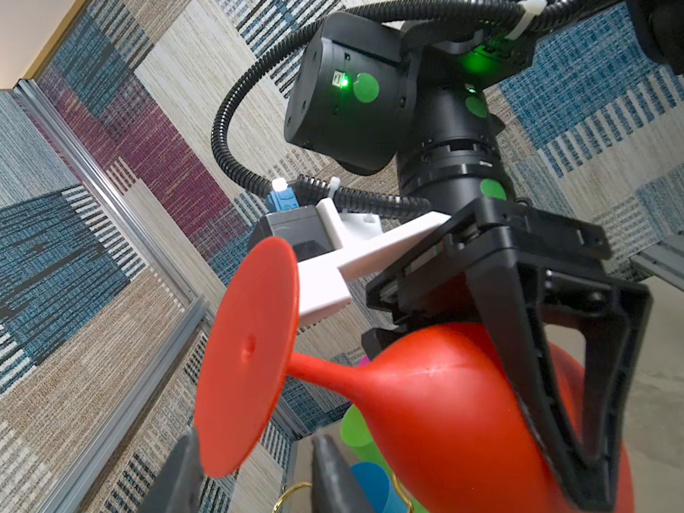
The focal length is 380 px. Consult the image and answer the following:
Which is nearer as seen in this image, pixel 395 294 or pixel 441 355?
pixel 441 355

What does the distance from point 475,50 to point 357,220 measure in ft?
0.376

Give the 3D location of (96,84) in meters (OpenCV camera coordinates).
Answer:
(-0.486, -0.321, 0.649)

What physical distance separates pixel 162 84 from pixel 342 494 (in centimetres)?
75.4

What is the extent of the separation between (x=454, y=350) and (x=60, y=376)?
559mm

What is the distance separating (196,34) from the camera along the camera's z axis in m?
0.621

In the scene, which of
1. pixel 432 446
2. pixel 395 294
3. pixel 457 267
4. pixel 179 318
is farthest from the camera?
pixel 179 318

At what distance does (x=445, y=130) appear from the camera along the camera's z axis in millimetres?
228

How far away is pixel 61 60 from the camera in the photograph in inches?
24.87

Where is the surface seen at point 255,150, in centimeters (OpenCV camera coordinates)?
(-17.1, -19.2, 70.2)

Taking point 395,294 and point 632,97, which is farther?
point 632,97

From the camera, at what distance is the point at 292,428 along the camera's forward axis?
922 millimetres

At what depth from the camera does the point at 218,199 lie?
73.7 centimetres

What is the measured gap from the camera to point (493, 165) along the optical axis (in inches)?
8.85

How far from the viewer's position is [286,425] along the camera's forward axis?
917 mm

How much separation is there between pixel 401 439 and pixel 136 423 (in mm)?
578

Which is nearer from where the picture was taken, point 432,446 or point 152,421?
point 432,446

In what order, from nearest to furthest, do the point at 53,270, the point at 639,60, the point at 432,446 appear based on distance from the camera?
the point at 432,446 → the point at 53,270 → the point at 639,60

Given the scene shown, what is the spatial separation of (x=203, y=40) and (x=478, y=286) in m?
0.664

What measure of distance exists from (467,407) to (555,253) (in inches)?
2.66

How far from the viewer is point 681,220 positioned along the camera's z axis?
0.773 m

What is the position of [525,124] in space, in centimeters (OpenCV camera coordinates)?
(29.1, -20.7, 70.1)

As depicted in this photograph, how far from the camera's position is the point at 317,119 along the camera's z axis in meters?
0.205
